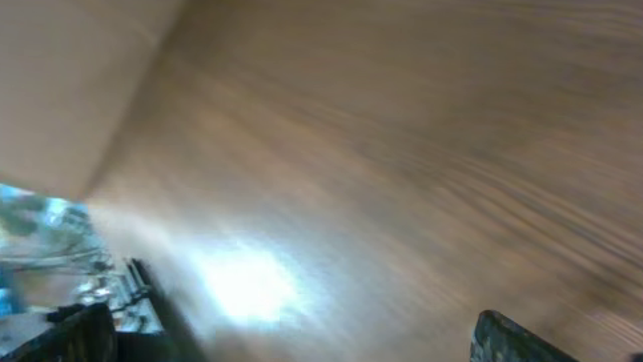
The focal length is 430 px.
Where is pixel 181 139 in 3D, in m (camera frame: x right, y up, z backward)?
(-0.236, 0.071, -0.716)

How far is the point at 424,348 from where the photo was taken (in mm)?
353

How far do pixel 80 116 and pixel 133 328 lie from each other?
1.649 ft

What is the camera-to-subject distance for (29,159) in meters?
0.845

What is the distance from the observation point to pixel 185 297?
1.897 feet

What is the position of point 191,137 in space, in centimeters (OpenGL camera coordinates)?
(-21.4, 7.1, -69.7)

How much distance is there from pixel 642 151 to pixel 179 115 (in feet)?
2.155

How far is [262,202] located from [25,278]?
7.809 feet

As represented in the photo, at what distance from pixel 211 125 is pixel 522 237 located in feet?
1.589

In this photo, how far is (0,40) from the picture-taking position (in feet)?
2.407

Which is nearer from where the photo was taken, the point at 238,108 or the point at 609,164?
the point at 609,164

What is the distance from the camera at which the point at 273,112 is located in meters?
0.575

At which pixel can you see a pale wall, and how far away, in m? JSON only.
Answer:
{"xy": [9, 39], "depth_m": 0.741}

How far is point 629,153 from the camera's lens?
0.997 feet

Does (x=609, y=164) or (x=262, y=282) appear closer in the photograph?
(x=609, y=164)

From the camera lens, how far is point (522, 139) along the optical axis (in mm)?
353

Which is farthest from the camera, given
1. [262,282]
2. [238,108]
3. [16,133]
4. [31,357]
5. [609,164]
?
[16,133]

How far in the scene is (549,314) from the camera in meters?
0.305
